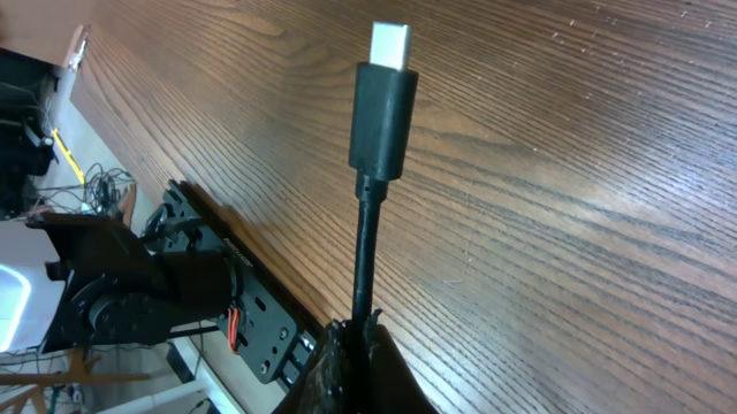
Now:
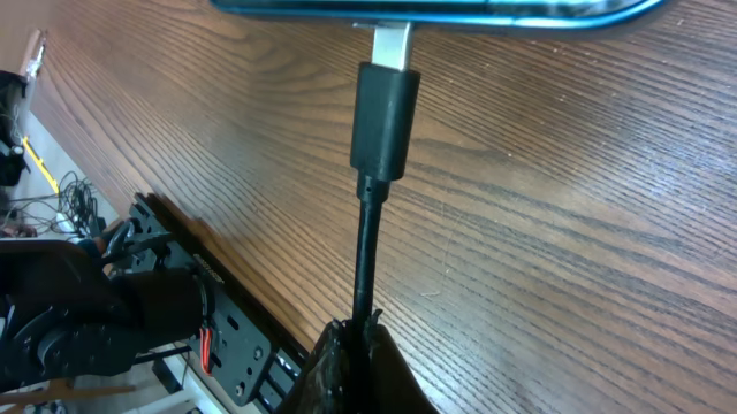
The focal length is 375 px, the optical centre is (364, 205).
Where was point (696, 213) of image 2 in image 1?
[717, 208]
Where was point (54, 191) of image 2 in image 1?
[80, 182]
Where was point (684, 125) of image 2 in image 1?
[708, 123]
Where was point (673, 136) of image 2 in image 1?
[696, 133]
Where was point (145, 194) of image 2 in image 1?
[178, 182]
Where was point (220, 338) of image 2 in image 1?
[247, 318]
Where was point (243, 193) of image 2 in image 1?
[273, 182]
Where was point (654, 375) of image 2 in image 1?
[671, 364]
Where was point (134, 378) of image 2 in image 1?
[149, 367]
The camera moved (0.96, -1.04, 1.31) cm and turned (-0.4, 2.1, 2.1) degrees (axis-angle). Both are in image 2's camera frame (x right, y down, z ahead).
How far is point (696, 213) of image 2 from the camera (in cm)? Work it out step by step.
In image 1: (717, 208)
Lens distortion: small
Corrected for the turn = (717, 208) rotated by (0.4, -2.1, -2.1) degrees = (692, 193)
Shift in y = 193 - 213 = -20 px
Pixels from centre = 193 - 205 = -12 px
Depth = (focal length * move down - pixels from centre * move ahead) / shift = (375 * (-1.04) - (-12) * 1.31) / (-20) = (-390 - (-15.72)) / (-20) = -374.28 / (-20) = 18.7 cm
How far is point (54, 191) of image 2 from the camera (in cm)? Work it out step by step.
In image 1: (80, 182)
Lens distortion: small
Corrected for the turn = (80, 182) rotated by (0.4, -2.1, -2.1) degrees = (57, 190)
Shift in x = 57 - 54 = 3 px, too small to triangulate
Depth: about 271.8 cm
